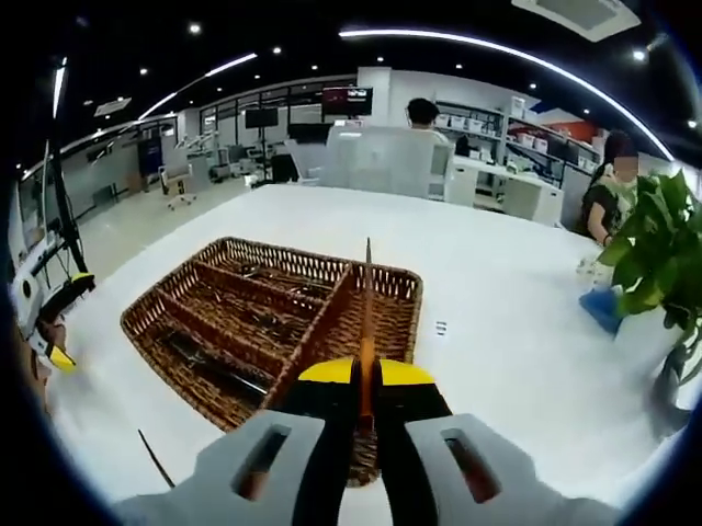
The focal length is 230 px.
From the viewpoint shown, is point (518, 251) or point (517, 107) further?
point (517, 107)

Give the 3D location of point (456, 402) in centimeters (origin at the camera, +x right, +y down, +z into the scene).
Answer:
(9.6, 15.3, 18.9)

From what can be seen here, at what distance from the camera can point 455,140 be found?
3878mm

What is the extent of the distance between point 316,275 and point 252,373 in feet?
0.58

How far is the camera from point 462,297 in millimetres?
338

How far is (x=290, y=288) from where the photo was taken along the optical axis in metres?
0.32

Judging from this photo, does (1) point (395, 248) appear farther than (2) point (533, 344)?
Yes

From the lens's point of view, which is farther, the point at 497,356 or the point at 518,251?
the point at 518,251

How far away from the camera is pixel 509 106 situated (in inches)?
125.39

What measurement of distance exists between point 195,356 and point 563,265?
787 millimetres

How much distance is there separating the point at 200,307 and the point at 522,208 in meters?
3.02

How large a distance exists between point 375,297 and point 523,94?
5.27m

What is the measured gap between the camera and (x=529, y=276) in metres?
0.41

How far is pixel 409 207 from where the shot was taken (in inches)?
27.44

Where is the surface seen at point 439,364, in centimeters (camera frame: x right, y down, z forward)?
(8.6, 12.6, 23.4)

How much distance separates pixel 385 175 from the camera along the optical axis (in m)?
0.88

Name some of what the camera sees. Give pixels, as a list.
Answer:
- green potted plant (656, 258)
- tray (148, 307)
- wooden handle (368, 312)

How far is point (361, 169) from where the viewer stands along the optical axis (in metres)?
0.91
